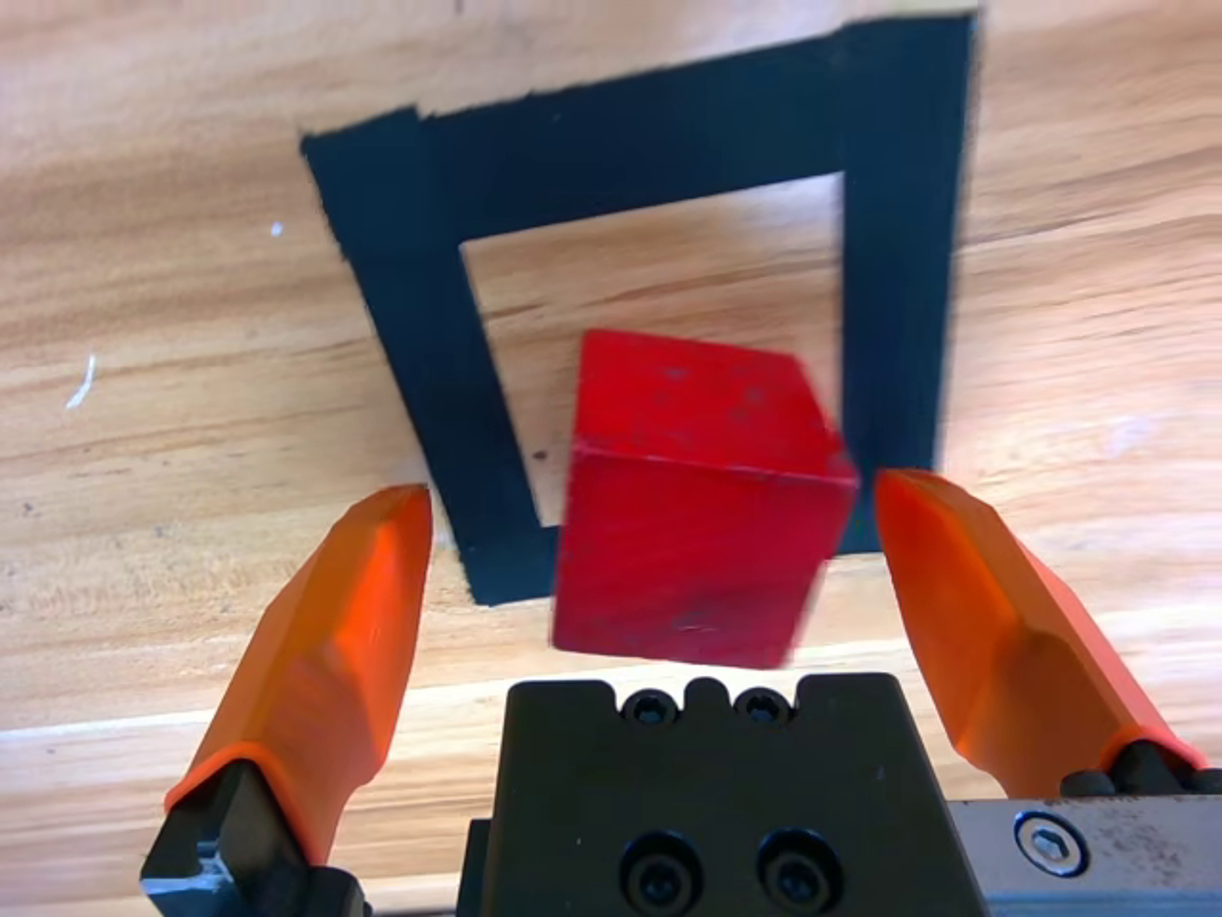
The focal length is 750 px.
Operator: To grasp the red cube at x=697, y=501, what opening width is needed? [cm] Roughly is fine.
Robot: 4
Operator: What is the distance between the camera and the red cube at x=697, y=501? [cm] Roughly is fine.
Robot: 11
